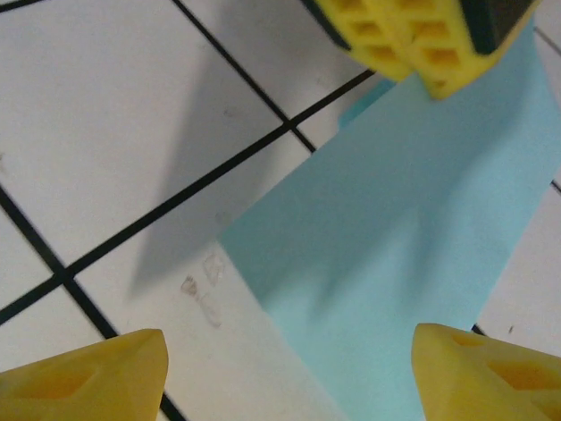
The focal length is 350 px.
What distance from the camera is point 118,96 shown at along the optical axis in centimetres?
13.3

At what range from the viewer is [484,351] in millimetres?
72

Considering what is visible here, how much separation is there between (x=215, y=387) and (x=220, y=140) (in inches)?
3.44

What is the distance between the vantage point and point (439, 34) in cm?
8.9

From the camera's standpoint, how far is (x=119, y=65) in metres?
0.138

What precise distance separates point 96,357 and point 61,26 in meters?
0.130

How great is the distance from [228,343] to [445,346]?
0.215 ft

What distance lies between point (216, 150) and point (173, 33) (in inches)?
2.30

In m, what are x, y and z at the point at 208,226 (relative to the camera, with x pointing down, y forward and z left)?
(0.006, 0.124, 0.025)

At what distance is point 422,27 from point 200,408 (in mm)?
123

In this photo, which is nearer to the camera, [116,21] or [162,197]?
[162,197]

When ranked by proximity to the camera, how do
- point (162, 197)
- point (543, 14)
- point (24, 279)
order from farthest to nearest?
point (543, 14), point (162, 197), point (24, 279)

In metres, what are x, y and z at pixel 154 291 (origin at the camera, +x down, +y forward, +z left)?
(0.026, 0.112, 0.040)

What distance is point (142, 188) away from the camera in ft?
0.403

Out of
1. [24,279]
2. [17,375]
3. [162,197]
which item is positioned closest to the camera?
[17,375]

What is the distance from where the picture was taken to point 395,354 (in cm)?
12.2

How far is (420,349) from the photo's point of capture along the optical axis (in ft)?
0.289

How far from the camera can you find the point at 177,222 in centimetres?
12.2

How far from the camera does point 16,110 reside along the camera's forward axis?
12.1 centimetres

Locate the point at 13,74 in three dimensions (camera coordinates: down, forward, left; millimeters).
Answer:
(-48, 125, 95)

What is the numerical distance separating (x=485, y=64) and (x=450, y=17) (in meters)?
0.018

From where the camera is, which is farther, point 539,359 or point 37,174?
point 37,174

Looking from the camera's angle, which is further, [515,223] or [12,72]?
[515,223]
